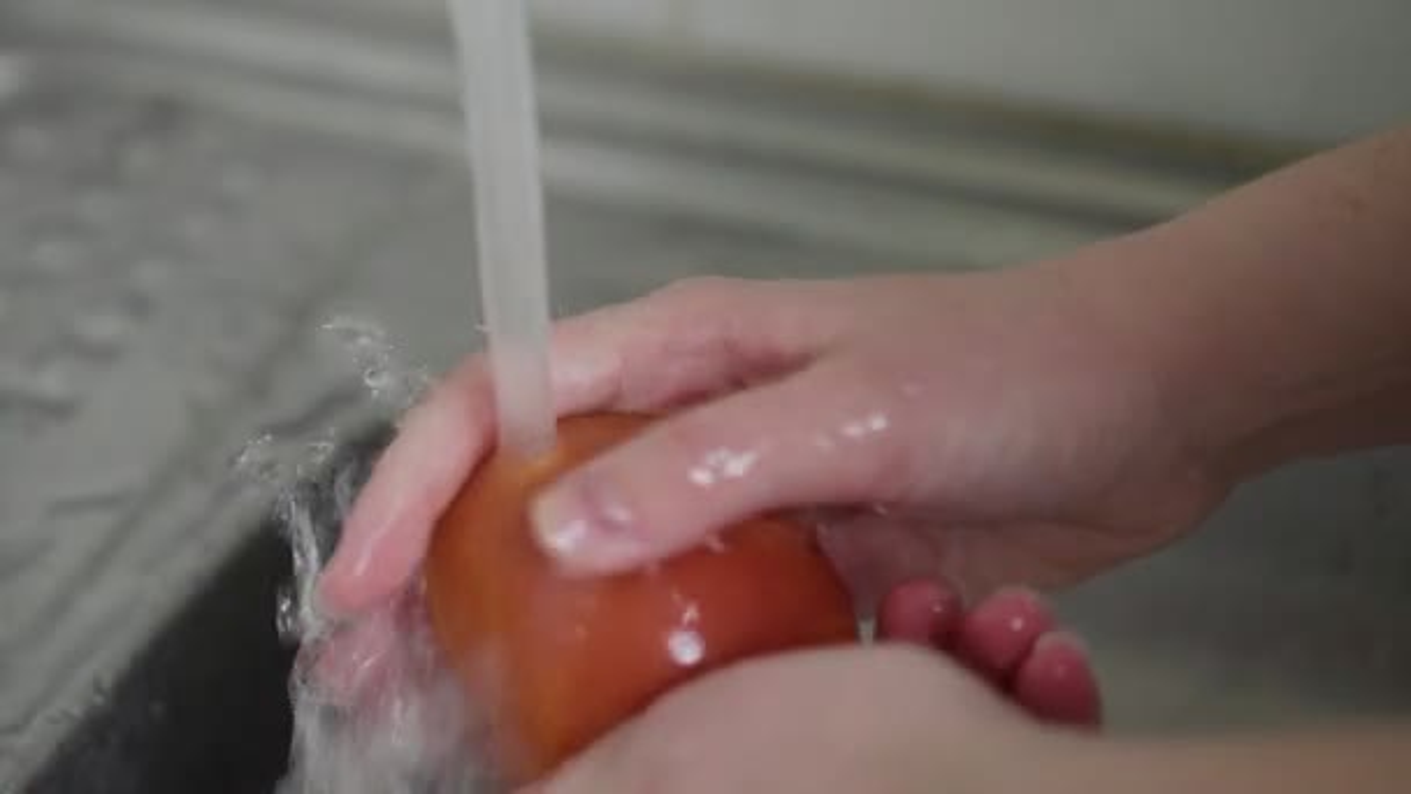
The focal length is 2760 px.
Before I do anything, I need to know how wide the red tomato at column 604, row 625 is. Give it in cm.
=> About 7.0 cm, judging by the image.
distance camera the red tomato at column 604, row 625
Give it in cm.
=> Its depth is about 45.7 cm.
